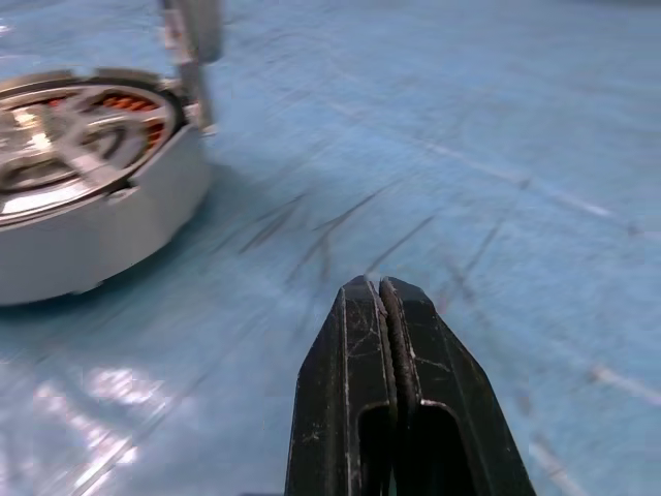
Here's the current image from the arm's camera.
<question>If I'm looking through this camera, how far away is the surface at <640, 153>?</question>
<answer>0.162m.</answer>
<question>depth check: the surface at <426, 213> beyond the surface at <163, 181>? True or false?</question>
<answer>True.</answer>
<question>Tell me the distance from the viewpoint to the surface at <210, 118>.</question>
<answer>0.123m.</answer>
